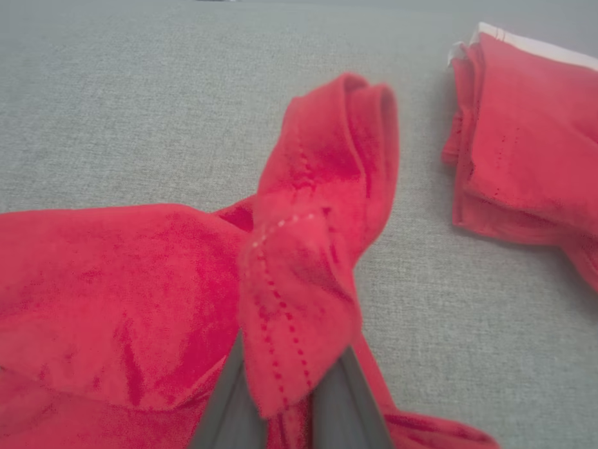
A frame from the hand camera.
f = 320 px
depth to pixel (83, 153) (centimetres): 18.0
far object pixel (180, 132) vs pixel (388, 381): pixel (180, 132)
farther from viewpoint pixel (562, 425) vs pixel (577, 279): pixel (577, 279)
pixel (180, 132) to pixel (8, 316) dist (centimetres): 12.5
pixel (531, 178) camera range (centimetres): 13.5
